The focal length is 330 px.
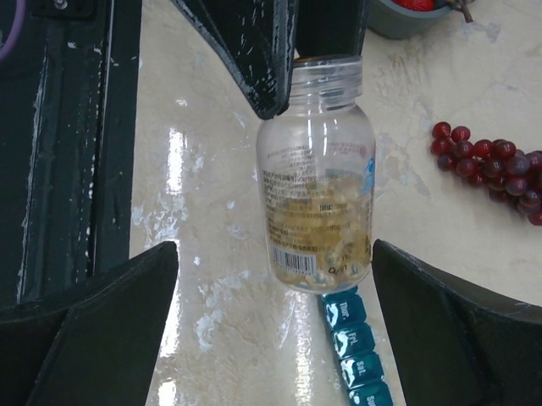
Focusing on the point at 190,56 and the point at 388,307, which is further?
the point at 190,56

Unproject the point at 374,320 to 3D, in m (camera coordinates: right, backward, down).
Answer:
(0.104, -0.357, 0.121)

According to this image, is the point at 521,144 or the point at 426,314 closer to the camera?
the point at 426,314

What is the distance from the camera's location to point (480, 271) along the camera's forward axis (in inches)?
14.82

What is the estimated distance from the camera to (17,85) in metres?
0.37

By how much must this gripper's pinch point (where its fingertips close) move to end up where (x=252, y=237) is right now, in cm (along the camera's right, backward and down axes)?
(-2.6, -21.5, 1.4)

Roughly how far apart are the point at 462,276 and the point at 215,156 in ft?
1.02

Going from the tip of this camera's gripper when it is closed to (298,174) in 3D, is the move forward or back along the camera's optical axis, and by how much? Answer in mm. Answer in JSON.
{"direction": "back", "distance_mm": 25}

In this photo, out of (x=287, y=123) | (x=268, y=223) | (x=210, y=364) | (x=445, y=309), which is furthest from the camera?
(x=210, y=364)

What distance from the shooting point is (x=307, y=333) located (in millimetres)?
350

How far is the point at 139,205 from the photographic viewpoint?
1.186 feet

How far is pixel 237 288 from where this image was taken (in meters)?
0.35

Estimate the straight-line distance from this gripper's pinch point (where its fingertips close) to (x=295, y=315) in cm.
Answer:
22.5

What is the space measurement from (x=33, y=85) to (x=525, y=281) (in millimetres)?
602

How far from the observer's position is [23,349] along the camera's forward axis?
0.06 m

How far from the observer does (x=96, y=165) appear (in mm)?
365

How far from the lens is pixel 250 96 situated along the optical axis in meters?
0.12

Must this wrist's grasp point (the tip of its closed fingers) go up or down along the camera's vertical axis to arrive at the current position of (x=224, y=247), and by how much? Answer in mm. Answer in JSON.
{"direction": "down", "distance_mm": 24}

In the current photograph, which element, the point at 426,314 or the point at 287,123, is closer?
the point at 426,314

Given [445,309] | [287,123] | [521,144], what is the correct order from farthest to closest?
[521,144]
[287,123]
[445,309]

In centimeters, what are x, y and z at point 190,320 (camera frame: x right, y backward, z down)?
(-9.1, -34.3, 11.7)

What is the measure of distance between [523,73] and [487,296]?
1.570 ft

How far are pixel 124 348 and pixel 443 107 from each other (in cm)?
43.5

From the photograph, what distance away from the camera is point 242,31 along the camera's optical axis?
0.357ft

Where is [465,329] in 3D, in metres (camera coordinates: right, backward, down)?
(0.043, -0.076, 0.028)

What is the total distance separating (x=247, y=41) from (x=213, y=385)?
12.93 inches

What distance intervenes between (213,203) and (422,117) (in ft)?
0.89
